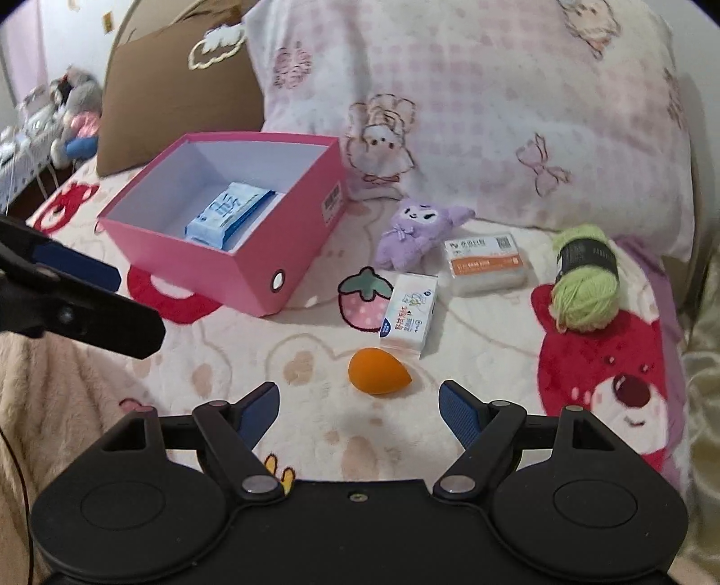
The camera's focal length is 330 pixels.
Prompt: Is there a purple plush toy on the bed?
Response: Yes, a small purple plush toy is lying near the big pillow.

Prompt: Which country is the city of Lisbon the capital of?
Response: Lisbon is the capital of Portugal.

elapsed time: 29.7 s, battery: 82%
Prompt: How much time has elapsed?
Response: 29.7 seconds

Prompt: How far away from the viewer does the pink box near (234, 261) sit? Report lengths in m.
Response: about 0.268 meters

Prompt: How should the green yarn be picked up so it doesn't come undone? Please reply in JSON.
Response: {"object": "green yarn", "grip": "gently around the middle, over the dark label band", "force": "light, since it is soft", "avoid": "catching or pulling loose strands"}

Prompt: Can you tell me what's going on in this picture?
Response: A black gripper reaches over a bed with a patterned cover, where a pink open box, a plush toy, some yarn, small packages and a rounded orange object are laid out in front of pillows.

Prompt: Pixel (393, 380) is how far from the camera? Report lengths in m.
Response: about 0.282 meters

